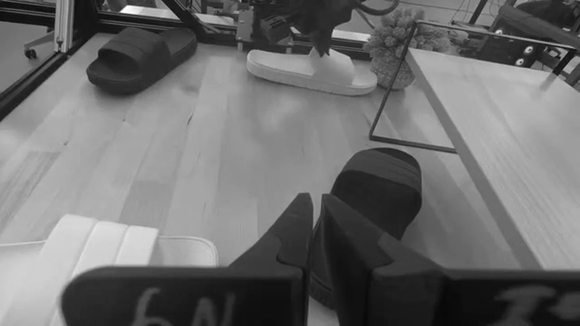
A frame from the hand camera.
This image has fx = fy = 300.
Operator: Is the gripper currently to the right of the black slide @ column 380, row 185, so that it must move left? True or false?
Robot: false
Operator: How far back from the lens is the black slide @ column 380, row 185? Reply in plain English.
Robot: Around 30.9 cm.
